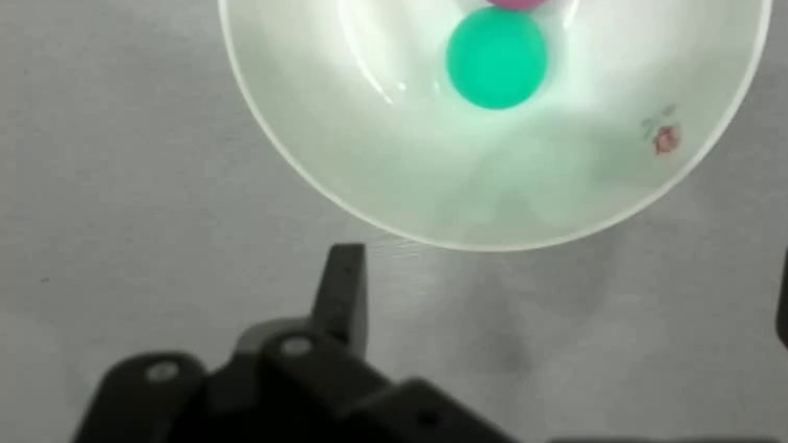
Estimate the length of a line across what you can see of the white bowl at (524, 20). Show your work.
Actual size ≈ 17.6 cm
Edges: (222, 20), (768, 20)
Apparent size = 768 − 222 = 546 px
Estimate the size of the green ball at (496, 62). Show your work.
Actual size ≈ 3.8 cm
Edges: (496, 7), (496, 108)
Apparent size = 108 − 7 = 101 px
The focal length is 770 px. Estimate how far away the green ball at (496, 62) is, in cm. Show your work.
Depth = focal length × actual size / apparent size = 770 × 3.8 / 101 = 29.0 cm
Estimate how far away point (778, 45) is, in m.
0.31
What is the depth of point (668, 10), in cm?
28.6
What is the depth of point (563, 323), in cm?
38.9
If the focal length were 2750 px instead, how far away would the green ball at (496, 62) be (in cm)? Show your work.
Depth = focal length × actual size / apparent size = 2750 × 3.8 / 101 = 103.5 cm
